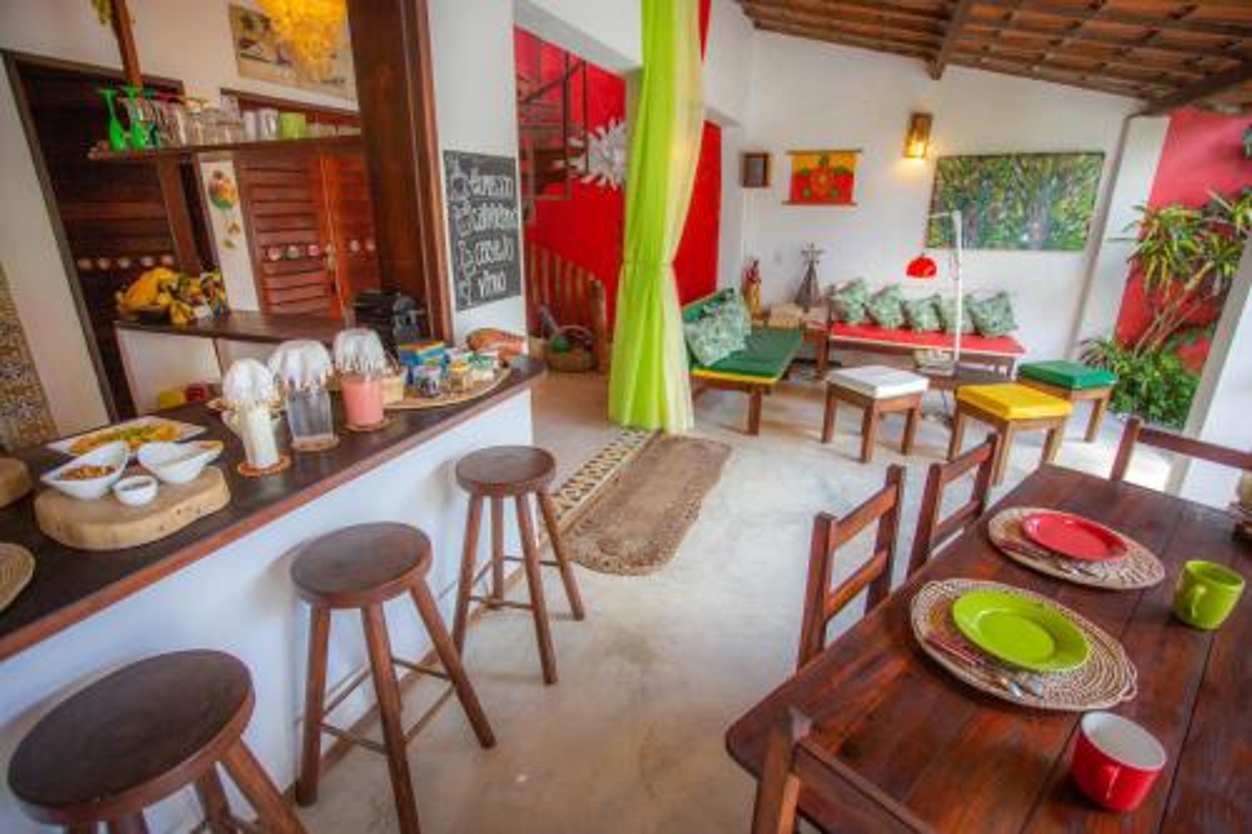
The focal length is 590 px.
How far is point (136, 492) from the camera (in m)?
1.071
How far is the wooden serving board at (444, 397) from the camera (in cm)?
175.5
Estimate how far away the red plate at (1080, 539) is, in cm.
135.7
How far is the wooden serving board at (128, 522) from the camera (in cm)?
104.4
